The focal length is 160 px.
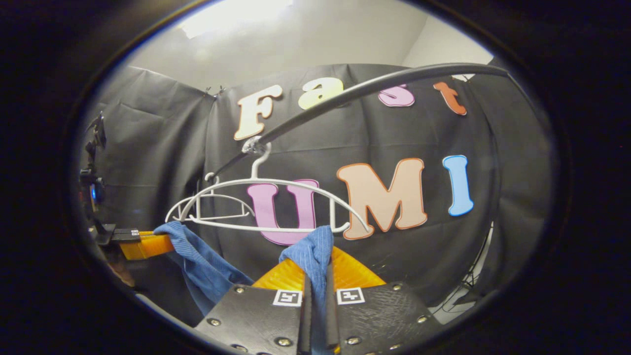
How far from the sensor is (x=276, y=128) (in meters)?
0.222

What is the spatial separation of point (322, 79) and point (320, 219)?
74.3 cm

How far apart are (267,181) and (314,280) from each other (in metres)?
0.202

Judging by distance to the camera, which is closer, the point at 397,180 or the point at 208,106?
the point at 397,180

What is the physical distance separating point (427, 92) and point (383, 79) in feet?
2.496

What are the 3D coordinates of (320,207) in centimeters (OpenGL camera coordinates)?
(1.4, -10.8, -56.9)

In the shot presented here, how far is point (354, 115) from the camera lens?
58.1 cm

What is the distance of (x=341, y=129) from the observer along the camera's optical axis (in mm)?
582

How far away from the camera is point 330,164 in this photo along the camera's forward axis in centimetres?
57.2

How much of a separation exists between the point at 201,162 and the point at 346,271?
83.8 cm

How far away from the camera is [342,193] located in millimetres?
554

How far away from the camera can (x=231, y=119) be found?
0.681 meters

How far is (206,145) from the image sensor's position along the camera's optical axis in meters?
0.685

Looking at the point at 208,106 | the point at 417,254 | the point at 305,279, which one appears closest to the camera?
the point at 305,279

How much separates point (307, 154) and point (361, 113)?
0.296 metres

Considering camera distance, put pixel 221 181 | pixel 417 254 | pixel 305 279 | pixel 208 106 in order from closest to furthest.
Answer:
1. pixel 305 279
2. pixel 417 254
3. pixel 221 181
4. pixel 208 106

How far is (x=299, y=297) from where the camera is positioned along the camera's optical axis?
59mm

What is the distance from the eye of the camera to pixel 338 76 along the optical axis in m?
0.631

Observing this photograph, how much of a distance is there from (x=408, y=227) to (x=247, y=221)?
652mm

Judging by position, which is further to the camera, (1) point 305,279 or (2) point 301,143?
(2) point 301,143

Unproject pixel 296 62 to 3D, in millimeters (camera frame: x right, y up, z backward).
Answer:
(-131, 874, -739)

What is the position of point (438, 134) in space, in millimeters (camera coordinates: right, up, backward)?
(531, 232, -509)

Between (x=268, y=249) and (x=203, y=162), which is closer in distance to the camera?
(x=268, y=249)
